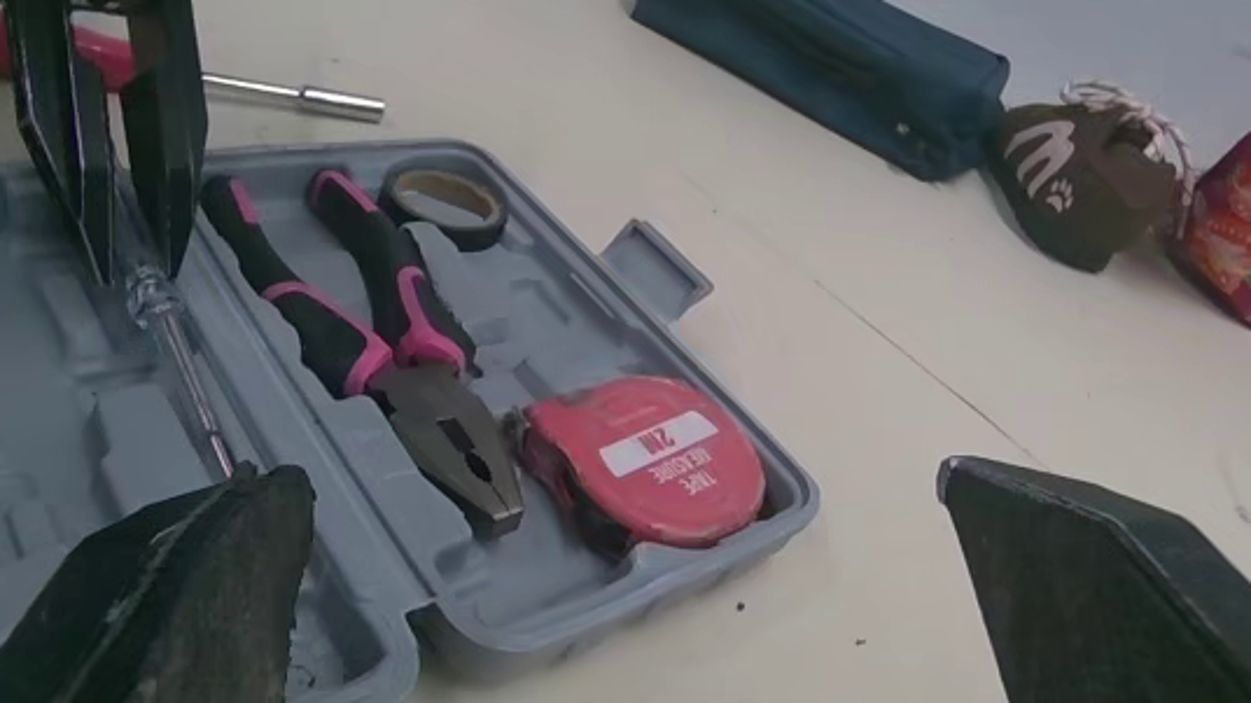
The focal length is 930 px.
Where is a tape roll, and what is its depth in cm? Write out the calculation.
Position in the image: (444, 199)
Endpoints: (389, 181), (503, 230)
Size in pixels = √((503 − 389)² + (230 − 181)²) = 124 px
Real size ≈ 4.4 cm
Depth = focal length × real size ÷ size in pixels = 930 × 4.4 ÷ 124 = 33.0 cm
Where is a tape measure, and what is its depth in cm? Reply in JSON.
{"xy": [643, 461], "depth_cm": 24.4}
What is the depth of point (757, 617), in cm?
24.7
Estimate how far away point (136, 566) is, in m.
0.068
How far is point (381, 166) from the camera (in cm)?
32.7
